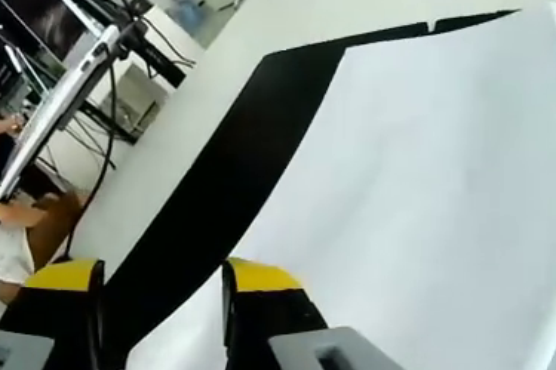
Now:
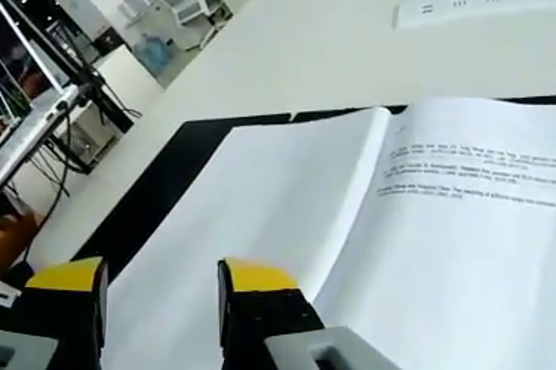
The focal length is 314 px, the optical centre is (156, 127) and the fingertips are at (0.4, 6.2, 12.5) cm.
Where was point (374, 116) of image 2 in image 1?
[554, 13]
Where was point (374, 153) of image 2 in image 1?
out of view
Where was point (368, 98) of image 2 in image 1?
[508, 1]
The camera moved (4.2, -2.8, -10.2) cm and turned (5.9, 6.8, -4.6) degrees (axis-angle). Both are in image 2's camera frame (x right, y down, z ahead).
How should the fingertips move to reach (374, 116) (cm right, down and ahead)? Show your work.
In image 1: (554, 13)
Lens distortion: too large to triangulate
Depth ~ 18.2 cm
Right of the camera ~ 15.3 cm
Down from the camera ~ -0.8 cm
Offset = (right, down, depth) - fingertips = (15.3, -0.8, 18.2) - (0.4, 6.2, 12.5) = (14.9, -7.0, 5.7) cm
Would the fingertips close on that exact spot? no
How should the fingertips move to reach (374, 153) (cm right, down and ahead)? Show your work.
In image 1: out of view, so can't triangulate
Depth ~ 16.2 cm
Right of the camera ~ 13.7 cm
Down from the camera ~ 1.6 cm
Offset = (right, down, depth) - fingertips = (13.7, 1.6, 16.2) - (0.4, 6.2, 12.5) = (13.3, -4.6, 3.7) cm
Would the fingertips close on that exact spot? no
